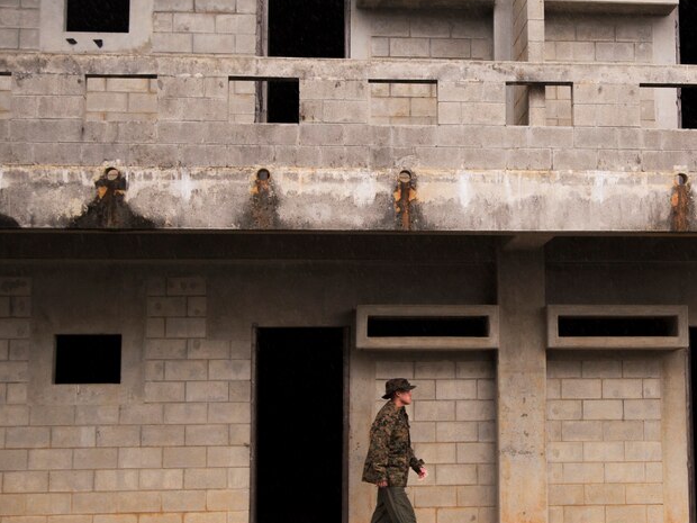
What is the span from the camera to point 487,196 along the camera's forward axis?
10084mm

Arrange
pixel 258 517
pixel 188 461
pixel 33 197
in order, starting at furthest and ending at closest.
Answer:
pixel 258 517, pixel 188 461, pixel 33 197

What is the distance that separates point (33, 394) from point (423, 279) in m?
3.77

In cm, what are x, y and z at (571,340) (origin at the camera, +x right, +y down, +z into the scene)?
(211, 75, 1161)

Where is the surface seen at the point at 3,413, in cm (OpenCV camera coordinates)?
(-315, 139, 1172)

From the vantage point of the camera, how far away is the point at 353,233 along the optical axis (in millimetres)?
11509

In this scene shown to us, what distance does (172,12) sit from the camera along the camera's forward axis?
40.1 ft

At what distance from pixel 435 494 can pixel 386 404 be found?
4.10 ft

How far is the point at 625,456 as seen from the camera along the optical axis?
462 inches

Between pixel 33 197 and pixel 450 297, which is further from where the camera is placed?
pixel 450 297

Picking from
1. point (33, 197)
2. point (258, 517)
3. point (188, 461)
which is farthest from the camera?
point (258, 517)

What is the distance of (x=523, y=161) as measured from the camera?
10.5 metres

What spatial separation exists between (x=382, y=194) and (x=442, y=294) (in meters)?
2.23

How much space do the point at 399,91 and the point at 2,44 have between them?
151 inches

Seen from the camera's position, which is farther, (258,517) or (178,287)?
(258,517)

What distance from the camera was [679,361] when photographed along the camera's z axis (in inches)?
467

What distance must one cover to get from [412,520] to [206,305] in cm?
289

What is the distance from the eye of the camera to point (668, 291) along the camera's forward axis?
39.4ft

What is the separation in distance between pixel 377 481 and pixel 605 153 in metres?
3.43

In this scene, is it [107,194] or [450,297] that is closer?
[107,194]

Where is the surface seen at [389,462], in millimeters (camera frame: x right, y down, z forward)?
(352, 1708, 10594)

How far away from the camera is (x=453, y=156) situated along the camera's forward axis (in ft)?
34.2

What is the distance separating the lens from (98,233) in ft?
38.6
